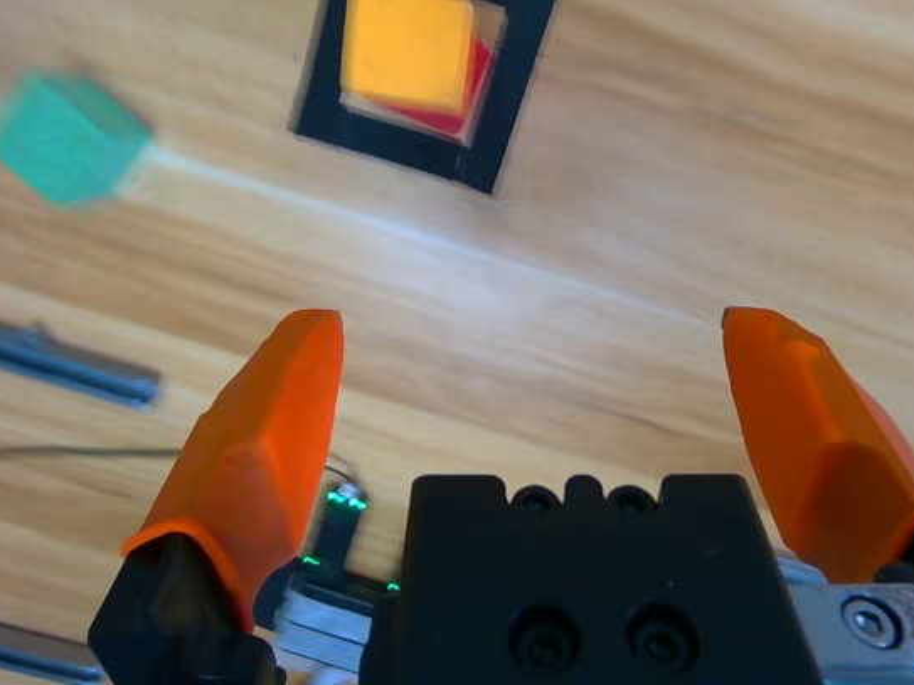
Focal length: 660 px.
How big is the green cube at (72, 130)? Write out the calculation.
True size ≈ 5.5 cm
Edges: (31, 185), (103, 90)
Size in pixels = √((103 − 31)² + (185 − 90)²) = 119 px
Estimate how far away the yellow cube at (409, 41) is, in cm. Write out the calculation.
True size ≈ 4.4 cm
Edges: (345, 32), (470, 51)
Size in pixels = √((470 − 345)² + (51 − 32)²) = 126 px
Depth = focal length × true size / size in pixels = 660 × 4.4 / 126 = 23.0 cm
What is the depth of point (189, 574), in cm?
8.2
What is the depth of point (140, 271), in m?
0.333
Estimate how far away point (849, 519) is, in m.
0.104
